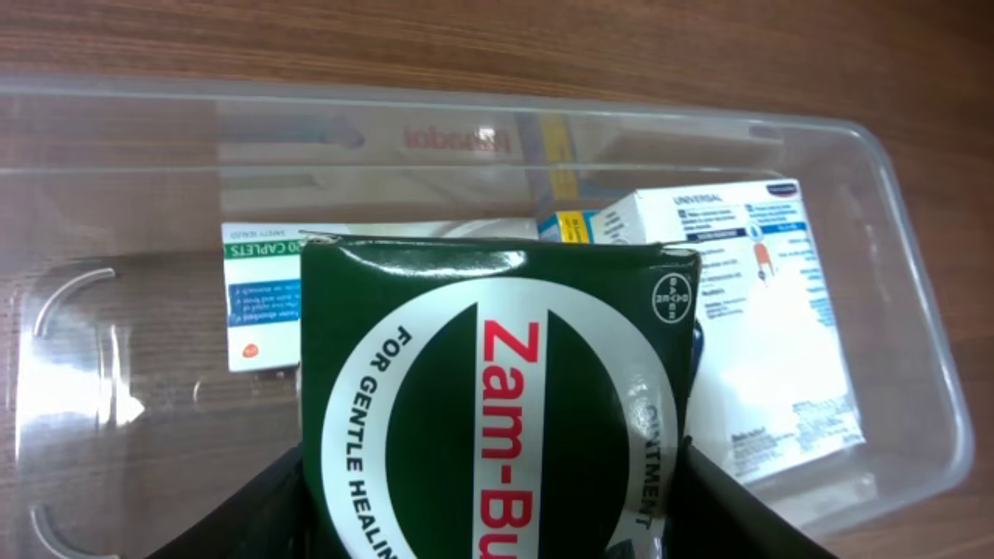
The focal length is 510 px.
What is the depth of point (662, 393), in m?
0.074
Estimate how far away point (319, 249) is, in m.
0.071
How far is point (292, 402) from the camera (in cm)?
19.3
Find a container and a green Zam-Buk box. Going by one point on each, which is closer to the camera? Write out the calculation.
Container: pixel (143, 160), depth ≈ 19.5 cm
Green Zam-Buk box: pixel (494, 350), depth ≈ 7.1 cm
Depths: 7.1 < 19.5
Answer: green Zam-Buk box
